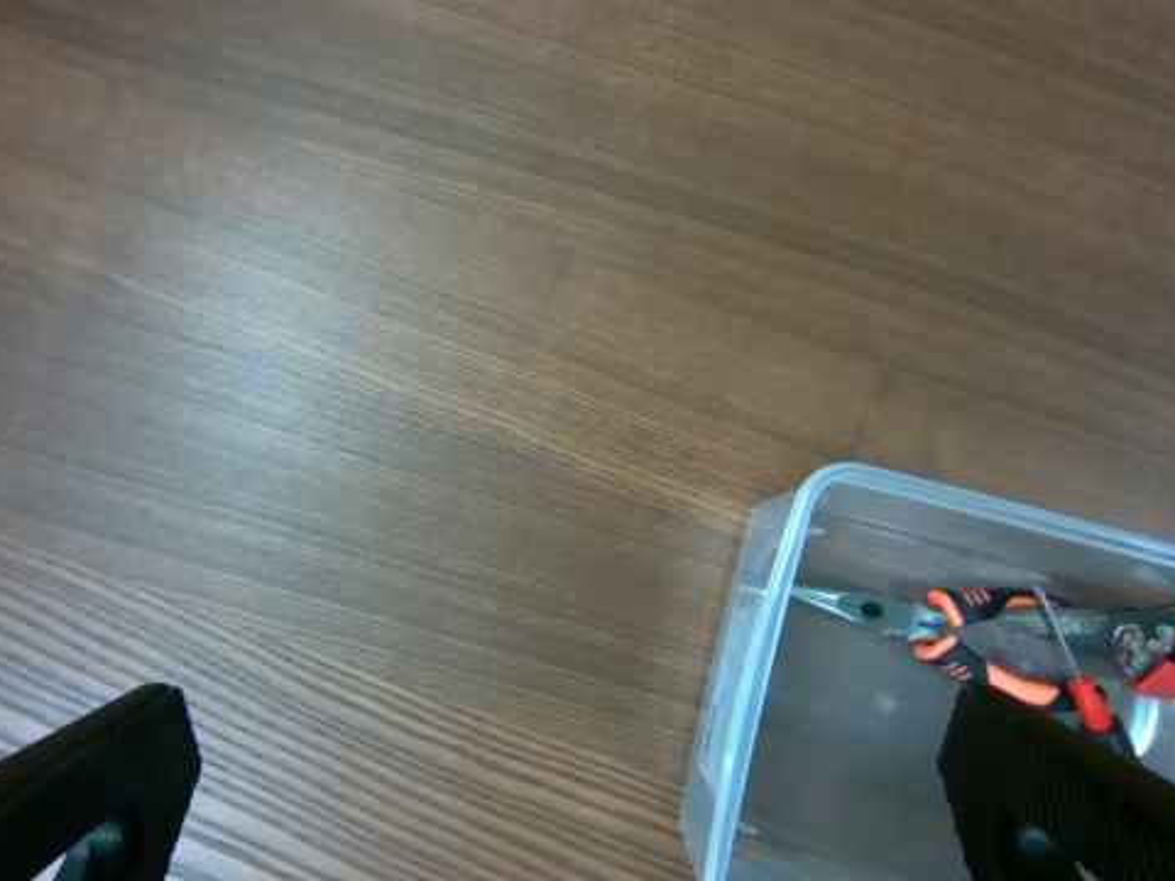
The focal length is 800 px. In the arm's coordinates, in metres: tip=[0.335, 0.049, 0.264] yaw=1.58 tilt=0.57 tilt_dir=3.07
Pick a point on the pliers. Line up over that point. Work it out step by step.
Pliers: pixel (1154, 637)
Going straight down, the gripper lands at: (544, 582)
Error right in the image ≈ 0.278 m
Error up in the image ≈ -0.022 m
Image right, in the arm's axes = (cos(yaw), sin(yaw)) = (cos(1.58), sin(1.58)) = (-0.009, 1.000)
Image up, in the arm's axes = (-sin(yaw), cos(yaw)) = (-1.000, -0.009)
Move = error right × image right + error up × image up = 0.278 × (-0.009, 1.000) + (-0.022) × (-1.000, -0.009) = (0.019, 0.278) m
New position = tip + move = (0.335, 0.049) + (0.019, 0.278) = (0.354, 0.327) m
Distance to move = √(0.019² + 0.278²) = 0.279 m
Lined up before the move (within 0.02 m)? 0.279 ≥ 0.02, so no
